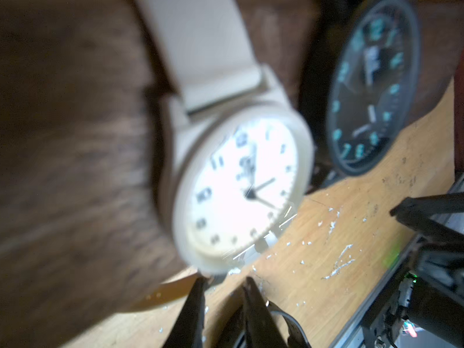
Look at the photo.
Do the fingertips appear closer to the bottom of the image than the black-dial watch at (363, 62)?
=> yes
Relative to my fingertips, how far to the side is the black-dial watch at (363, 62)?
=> right: 36 mm
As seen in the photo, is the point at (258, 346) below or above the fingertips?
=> below
